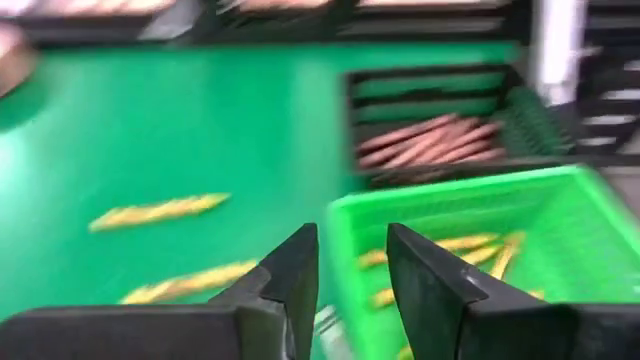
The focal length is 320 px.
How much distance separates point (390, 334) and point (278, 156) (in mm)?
178

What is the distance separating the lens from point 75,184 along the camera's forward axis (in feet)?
0.951

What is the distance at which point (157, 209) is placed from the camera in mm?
265

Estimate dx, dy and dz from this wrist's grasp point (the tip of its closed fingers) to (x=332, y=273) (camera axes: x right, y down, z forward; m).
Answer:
(-0.004, 0.043, 0.114)

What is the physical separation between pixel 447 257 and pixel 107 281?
24.2cm

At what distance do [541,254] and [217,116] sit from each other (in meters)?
0.310

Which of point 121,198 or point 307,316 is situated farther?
point 121,198

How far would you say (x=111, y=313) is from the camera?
0.114ft

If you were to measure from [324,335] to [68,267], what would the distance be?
19.6 centimetres

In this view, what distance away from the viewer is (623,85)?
396 millimetres

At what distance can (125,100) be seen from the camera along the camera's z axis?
0.361 metres

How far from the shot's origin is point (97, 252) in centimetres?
24.3

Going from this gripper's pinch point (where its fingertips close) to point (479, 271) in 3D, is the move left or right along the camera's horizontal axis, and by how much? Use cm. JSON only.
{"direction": "right", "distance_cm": 2.4}

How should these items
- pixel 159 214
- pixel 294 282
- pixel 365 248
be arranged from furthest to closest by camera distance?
pixel 159 214
pixel 365 248
pixel 294 282

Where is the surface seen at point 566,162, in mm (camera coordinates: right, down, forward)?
(155, -13, 204)

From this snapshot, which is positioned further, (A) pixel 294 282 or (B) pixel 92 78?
(B) pixel 92 78

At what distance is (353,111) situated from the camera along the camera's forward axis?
0.284 metres

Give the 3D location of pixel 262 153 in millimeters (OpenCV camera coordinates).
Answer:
(-56, -28, 303)

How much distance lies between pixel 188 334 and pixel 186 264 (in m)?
0.219

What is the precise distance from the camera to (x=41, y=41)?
0.397 metres

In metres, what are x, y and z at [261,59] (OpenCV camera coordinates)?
(-0.075, -0.152, 0.396)

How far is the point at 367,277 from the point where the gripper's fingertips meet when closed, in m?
0.113

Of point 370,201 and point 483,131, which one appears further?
point 483,131

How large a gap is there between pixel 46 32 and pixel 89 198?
0.279 m

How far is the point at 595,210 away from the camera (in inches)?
7.32

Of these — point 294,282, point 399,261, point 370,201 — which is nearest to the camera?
point 294,282

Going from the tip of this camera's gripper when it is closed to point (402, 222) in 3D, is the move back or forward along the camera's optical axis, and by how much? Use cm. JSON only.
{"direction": "forward", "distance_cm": 9.0}
